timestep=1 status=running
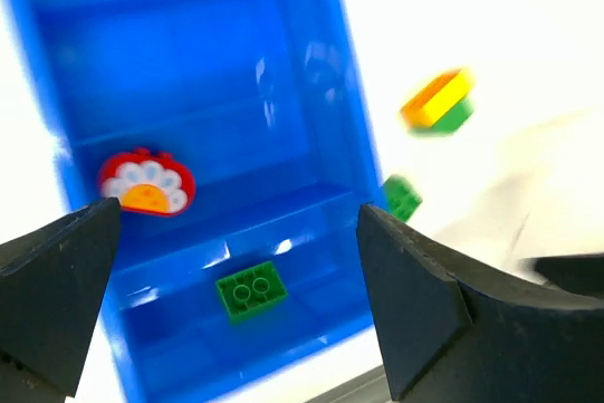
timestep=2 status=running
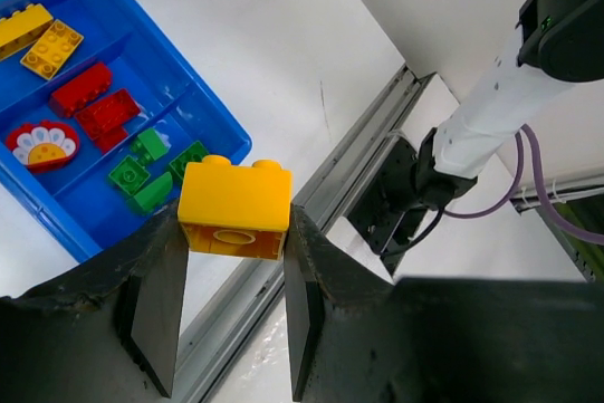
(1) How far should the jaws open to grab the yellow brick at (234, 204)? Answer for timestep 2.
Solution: About 3.1 cm.
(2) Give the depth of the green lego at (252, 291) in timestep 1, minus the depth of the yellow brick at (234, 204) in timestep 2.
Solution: 21.4 cm.
